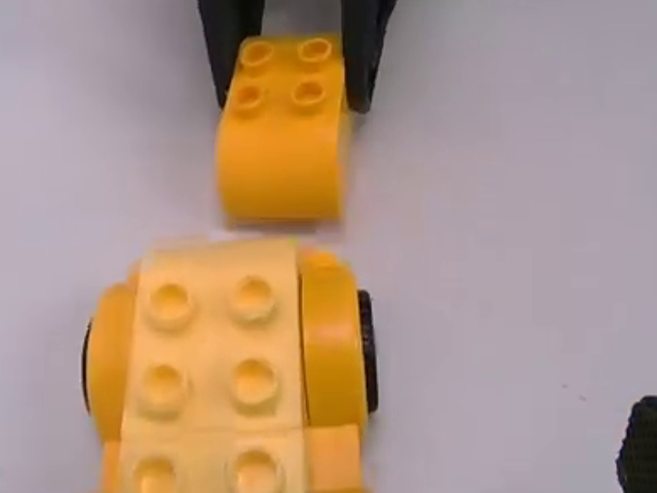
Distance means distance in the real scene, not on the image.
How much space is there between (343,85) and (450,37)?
66 millimetres

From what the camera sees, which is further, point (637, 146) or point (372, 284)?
point (637, 146)

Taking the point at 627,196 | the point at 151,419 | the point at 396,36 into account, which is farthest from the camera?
the point at 396,36

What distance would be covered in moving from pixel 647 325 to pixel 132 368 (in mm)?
122

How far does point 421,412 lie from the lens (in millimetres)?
156

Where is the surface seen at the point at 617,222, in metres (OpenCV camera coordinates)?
(0.078, -0.007, 0.181)

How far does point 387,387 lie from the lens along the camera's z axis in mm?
159

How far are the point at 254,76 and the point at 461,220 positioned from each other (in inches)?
2.74

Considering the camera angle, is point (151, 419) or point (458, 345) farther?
point (458, 345)

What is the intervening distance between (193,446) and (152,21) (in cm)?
17.4

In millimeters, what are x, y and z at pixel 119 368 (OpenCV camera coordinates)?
(-41, 24, 128)

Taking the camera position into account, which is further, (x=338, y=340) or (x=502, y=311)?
(x=502, y=311)

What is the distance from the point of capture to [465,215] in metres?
0.184

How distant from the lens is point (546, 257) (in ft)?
0.577

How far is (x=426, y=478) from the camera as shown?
0.148 metres

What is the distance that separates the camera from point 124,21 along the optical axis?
23.6 centimetres

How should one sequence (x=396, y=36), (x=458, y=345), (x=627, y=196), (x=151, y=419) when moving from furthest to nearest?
(x=396, y=36), (x=627, y=196), (x=458, y=345), (x=151, y=419)

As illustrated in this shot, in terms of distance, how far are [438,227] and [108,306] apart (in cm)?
9.0

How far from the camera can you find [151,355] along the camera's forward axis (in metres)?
0.123

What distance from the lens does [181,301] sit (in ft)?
0.421

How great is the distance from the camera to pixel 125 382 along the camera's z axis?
12.7 cm

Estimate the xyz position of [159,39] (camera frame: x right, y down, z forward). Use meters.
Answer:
(-0.061, -0.074, 0.229)

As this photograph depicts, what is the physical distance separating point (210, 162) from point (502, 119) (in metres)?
0.090
